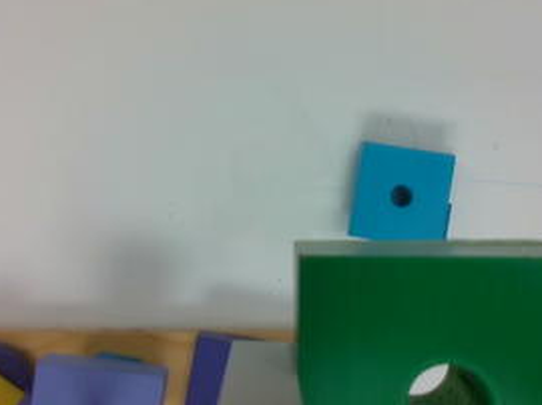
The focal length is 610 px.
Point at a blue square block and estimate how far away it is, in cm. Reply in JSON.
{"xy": [402, 193], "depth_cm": 45.5}
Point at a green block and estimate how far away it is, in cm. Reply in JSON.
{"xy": [502, 311], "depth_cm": 10.6}
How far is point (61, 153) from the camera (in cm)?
45.8
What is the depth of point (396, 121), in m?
0.468
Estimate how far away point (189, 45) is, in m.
0.461
